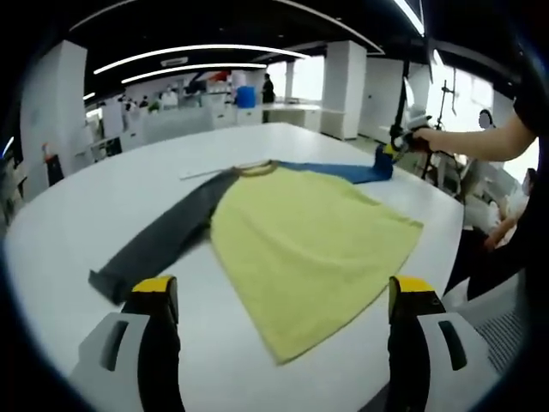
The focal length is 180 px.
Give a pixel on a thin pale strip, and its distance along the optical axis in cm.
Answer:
(199, 172), 47.8 cm

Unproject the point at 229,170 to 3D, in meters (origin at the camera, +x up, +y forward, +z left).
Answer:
(0.086, 0.473, 0.141)

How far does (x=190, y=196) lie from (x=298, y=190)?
9.53 inches

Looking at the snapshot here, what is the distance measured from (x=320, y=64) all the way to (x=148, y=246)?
584.0 cm

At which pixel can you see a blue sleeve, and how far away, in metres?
(338,170), 0.528 metres

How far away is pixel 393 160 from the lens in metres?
0.501

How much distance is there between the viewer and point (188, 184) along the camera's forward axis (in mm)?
421

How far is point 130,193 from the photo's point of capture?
0.376 m

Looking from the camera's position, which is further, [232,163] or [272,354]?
[232,163]

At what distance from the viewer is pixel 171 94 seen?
4.047 meters

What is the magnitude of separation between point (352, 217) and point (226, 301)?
27.0 centimetres

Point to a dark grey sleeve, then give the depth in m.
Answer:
[162, 241], 0.256 m

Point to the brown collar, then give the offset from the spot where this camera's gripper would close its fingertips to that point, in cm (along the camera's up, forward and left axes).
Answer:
(257,166), offset (15.1, 38.6, 6.6)

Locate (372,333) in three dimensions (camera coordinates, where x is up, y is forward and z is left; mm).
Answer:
(-155, 154, -107)

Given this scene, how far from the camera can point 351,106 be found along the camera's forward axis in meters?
3.689

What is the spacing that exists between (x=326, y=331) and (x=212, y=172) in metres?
0.464

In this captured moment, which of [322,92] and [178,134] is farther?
[322,92]

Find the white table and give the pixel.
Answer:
(77,215)

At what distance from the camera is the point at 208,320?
0.165 metres

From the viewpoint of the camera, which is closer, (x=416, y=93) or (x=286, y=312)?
(x=286, y=312)

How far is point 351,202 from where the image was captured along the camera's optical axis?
38.5 cm

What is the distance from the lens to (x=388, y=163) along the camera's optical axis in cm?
51.3
